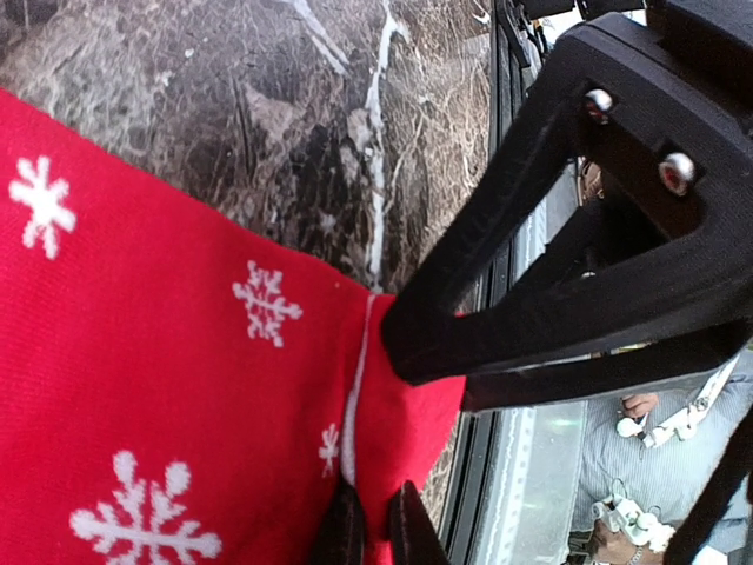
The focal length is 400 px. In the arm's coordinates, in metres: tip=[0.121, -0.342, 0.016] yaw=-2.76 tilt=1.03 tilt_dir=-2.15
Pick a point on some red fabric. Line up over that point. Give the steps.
Red fabric: at (177, 387)
Where the gripper would land: (365, 492)
Error right in the picture ≈ -0.048 m
Error up in the picture ≈ 0.032 m
Picture right, in the arm's axes = (cos(yaw), sin(yaw)) = (cos(-2.76), sin(-2.76)) = (-0.928, -0.372)
Picture up, in the arm's axes = (-sin(yaw), cos(yaw)) = (0.372, -0.928)
Move = error right × picture right + error up × picture up = -0.048 × (-0.928, -0.372) + 0.032 × (0.372, -0.928) = (0.056, -0.012) m
Target = tip + move = (0.121, -0.342) + (0.056, -0.012) = (0.177, -0.354) m
Distance to move = √(0.056² + (-0.012)²) = 0.057 m
Lined up to begin with (within 0.02 m)? 0.057 ≥ 0.02, so no
